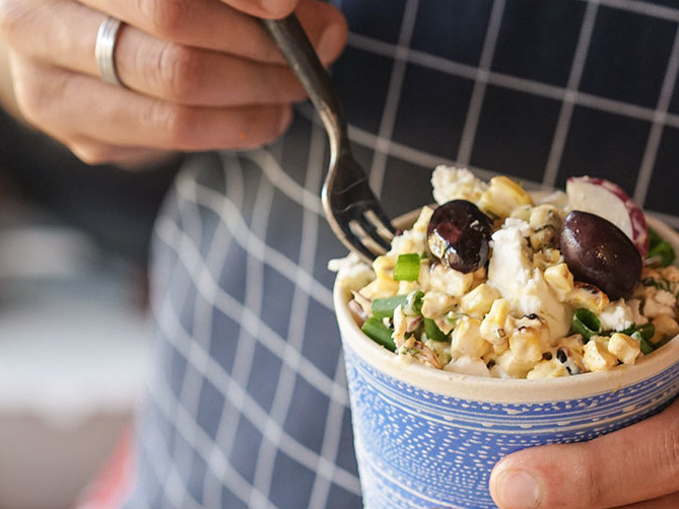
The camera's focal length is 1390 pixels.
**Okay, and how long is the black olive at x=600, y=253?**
0.023 metres

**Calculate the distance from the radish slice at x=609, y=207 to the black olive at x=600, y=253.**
0.027 metres

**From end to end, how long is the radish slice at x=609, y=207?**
0.025 metres

